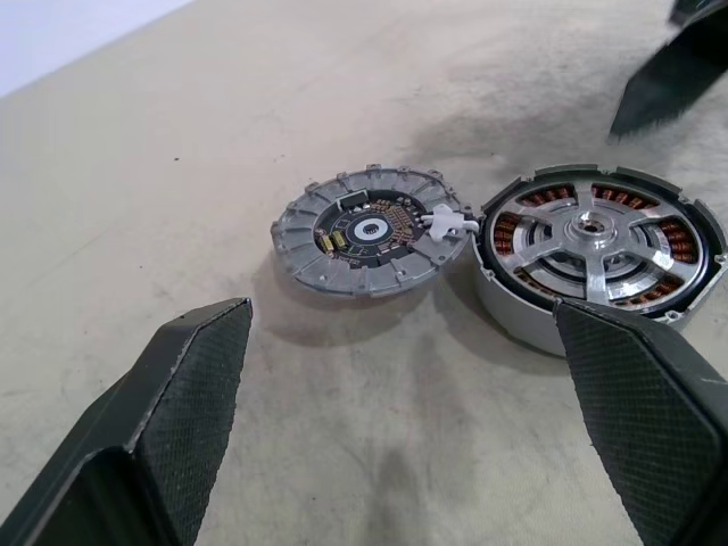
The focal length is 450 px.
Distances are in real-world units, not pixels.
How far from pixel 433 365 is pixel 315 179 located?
16.7 centimetres

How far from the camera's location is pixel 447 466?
161mm

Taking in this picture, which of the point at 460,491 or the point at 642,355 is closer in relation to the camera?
the point at 642,355

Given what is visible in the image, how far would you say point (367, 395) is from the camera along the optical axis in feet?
0.616

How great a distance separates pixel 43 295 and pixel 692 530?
1.108ft

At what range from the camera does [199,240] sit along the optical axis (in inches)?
11.31

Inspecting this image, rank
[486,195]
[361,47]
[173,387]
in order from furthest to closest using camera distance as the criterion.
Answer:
[361,47] → [486,195] → [173,387]

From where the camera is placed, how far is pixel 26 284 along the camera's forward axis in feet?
0.973

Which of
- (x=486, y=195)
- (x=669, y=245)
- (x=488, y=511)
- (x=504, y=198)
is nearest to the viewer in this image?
(x=488, y=511)

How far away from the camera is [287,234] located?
0.222 m

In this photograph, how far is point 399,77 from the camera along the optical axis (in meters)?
0.384

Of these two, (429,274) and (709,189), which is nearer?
(429,274)

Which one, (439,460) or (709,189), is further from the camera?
(709,189)

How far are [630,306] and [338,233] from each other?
0.128 metres

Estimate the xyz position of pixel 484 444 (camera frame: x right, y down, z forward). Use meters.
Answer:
(0.044, 0.063, 0.164)

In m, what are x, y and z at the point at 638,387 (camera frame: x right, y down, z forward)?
(0.045, 0.019, 0.072)

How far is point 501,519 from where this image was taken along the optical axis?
5.76 inches

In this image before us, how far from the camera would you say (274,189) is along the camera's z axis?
1.011 feet

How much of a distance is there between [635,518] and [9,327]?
1.082 feet

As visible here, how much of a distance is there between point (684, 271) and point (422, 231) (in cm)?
10.4

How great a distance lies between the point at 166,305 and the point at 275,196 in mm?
101

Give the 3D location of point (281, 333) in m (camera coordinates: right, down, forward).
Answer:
(-0.041, 0.030, 0.221)

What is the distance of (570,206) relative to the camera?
0.670ft
